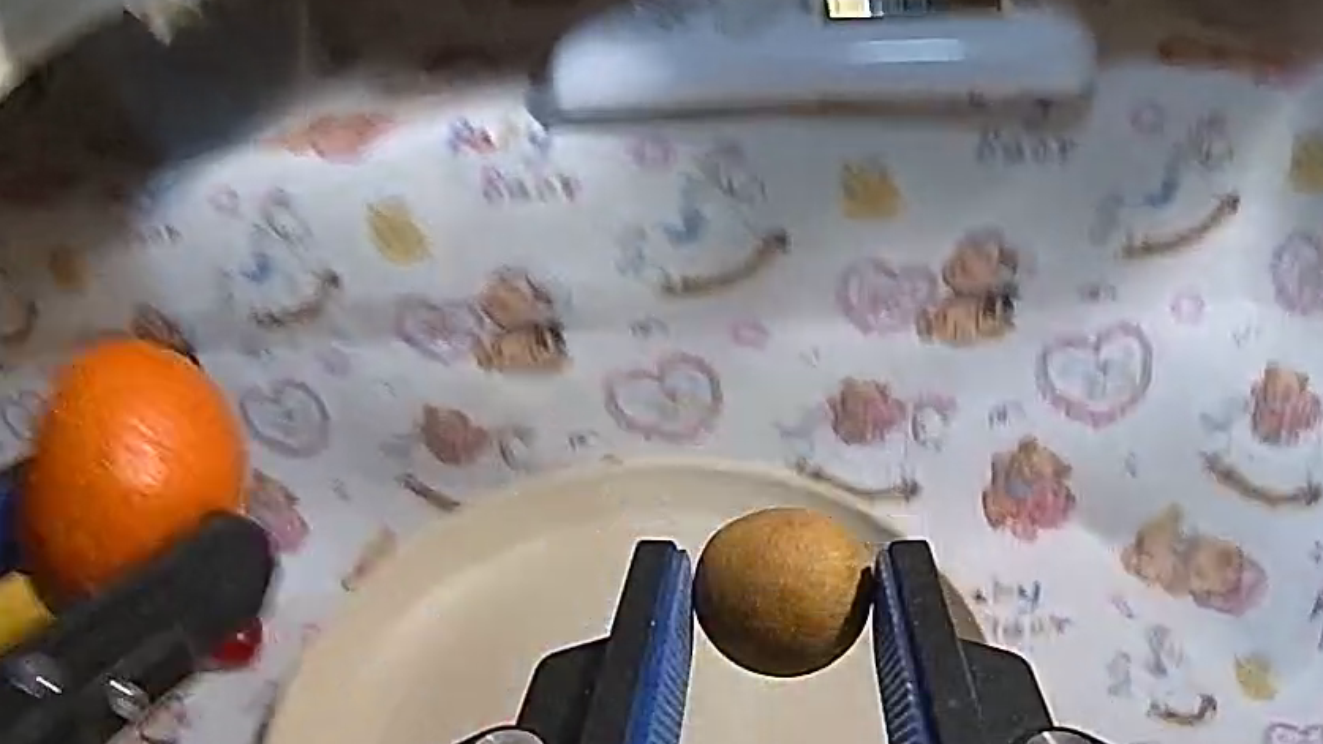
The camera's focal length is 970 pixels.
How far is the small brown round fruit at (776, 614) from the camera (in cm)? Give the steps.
Actual span ~ 2.2 cm
Endpoints: (769, 674), (791, 508)
Span in pixels = sqrt((791 - 769)**2 + (674 - 508)**2) = 167 px
Depth = focal length * actual span / span in pixels = 970 * 2.2 / 167 = 12.8 cm
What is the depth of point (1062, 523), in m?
0.300
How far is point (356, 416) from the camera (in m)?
0.295
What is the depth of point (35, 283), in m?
0.264
